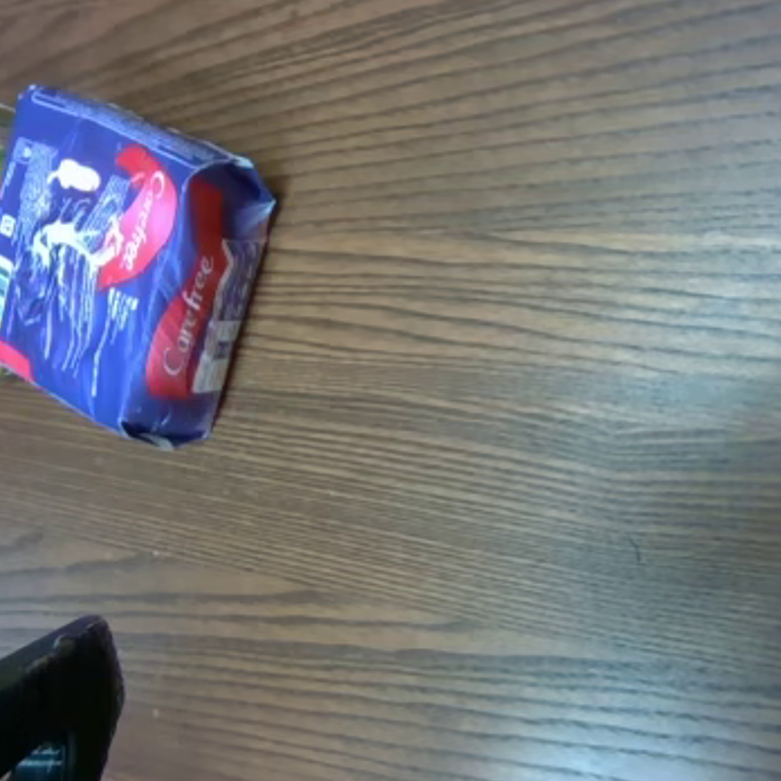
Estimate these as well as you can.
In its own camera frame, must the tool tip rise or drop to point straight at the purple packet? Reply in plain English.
Go up.

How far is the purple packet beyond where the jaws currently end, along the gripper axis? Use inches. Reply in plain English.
Looks like 8.8 inches.

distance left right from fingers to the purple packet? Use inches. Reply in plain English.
Roughly 5.4 inches to the left.

